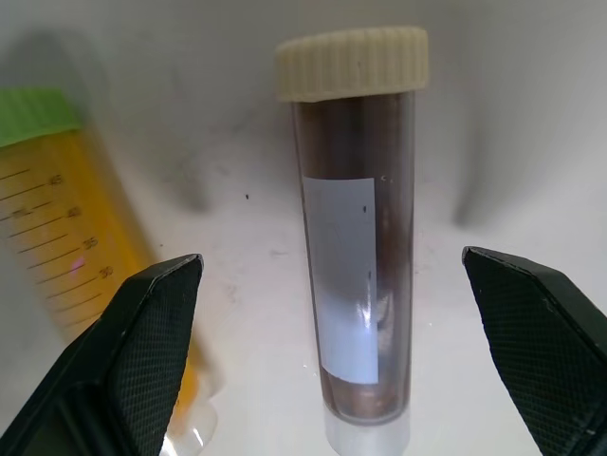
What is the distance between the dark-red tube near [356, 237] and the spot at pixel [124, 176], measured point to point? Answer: approximately 73 mm
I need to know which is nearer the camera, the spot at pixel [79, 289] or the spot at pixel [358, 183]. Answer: the spot at pixel [358, 183]
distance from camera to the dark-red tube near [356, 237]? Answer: approximately 87 mm
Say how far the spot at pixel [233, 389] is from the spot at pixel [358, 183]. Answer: approximately 100 mm
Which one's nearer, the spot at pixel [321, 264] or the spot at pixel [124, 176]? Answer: the spot at pixel [321, 264]
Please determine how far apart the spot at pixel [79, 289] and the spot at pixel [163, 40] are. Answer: approximately 72 mm
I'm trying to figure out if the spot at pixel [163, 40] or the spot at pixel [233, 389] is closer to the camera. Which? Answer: the spot at pixel [163, 40]
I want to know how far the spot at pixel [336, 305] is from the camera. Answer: approximately 89 mm
